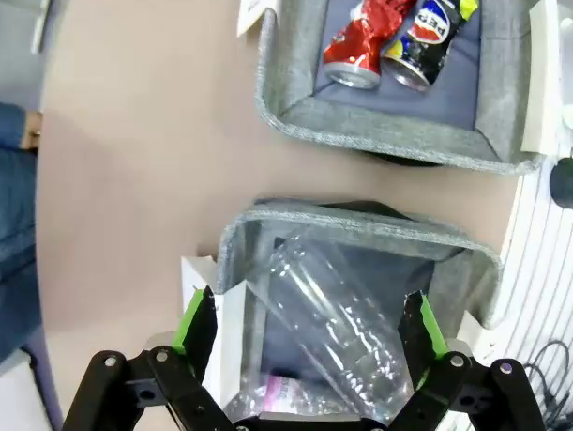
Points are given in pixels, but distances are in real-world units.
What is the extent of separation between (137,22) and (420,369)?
0.438 metres

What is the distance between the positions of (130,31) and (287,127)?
0.907 feet

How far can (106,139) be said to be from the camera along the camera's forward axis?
1.180ft

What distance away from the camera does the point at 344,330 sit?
13.13 inches

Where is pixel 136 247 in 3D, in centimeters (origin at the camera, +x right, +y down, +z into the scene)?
(-17.6, 3.6, 37.0)

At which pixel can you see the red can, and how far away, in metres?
[369, 36], 0.264 metres

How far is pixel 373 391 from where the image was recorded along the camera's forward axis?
12.79 inches

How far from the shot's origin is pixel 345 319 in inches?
13.09

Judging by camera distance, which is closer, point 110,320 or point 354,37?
point 354,37

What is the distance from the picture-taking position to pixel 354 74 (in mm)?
278

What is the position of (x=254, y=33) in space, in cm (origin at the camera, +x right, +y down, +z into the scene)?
(-3.4, -19.5, 32.6)

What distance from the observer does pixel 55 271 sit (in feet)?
1.278

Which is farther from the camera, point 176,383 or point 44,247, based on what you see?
point 44,247

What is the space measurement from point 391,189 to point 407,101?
0.290 ft

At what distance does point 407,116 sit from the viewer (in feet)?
0.994

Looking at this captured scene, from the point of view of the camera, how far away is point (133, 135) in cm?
35.6

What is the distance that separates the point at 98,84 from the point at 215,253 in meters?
0.255
